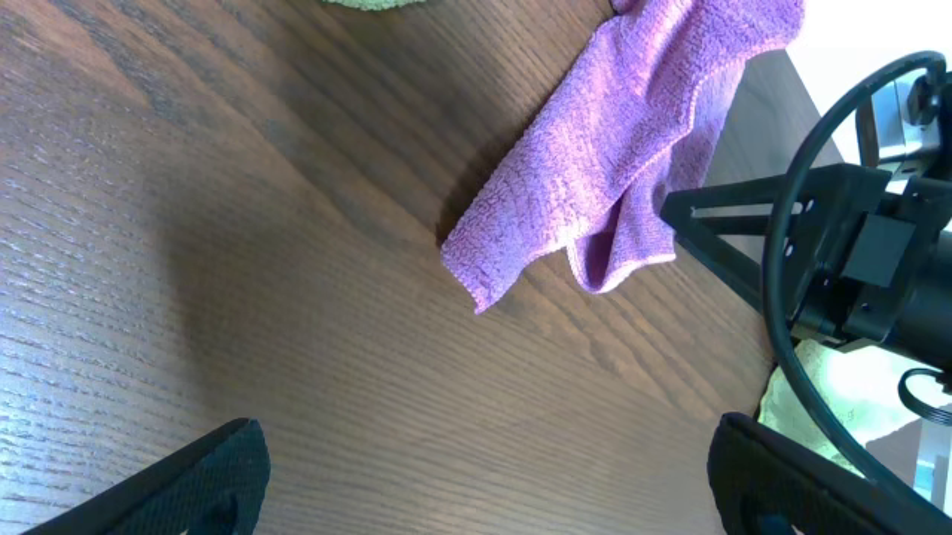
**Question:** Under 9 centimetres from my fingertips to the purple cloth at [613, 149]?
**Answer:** nope

